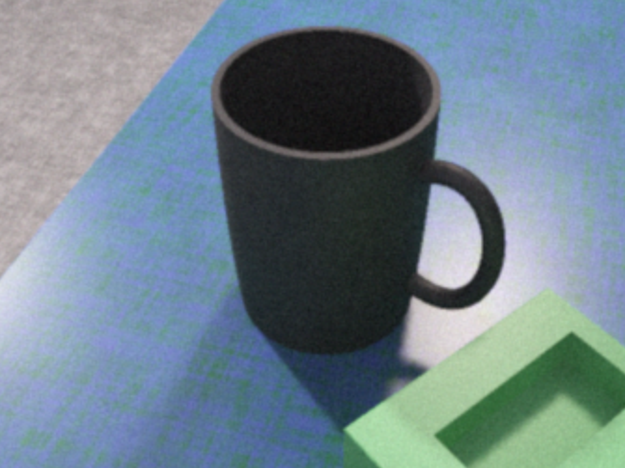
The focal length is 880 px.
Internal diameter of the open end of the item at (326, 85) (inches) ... 3.4
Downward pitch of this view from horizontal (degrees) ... 44
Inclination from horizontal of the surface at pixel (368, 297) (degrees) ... 87
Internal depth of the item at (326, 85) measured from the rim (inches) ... 4.5
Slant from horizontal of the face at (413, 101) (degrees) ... 90
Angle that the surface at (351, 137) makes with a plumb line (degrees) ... 2
